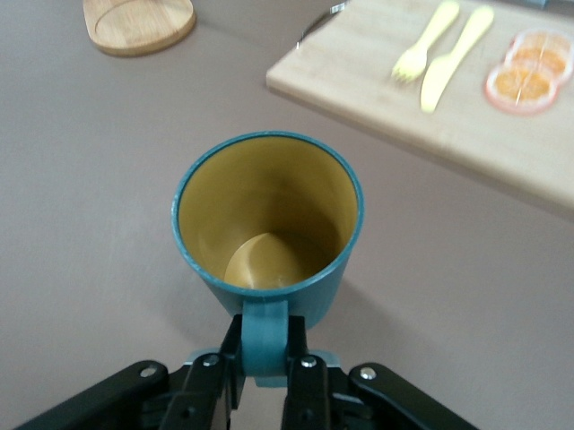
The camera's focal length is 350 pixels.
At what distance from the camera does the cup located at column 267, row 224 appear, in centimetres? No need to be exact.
22 centimetres.

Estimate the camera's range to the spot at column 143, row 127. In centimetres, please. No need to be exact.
35 centimetres.

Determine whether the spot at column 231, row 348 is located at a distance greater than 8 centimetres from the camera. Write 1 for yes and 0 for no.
1

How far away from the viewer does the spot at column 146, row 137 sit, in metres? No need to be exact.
0.34 metres.

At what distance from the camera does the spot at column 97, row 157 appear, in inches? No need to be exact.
13 inches.

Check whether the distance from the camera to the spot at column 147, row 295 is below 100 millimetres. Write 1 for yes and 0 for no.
0

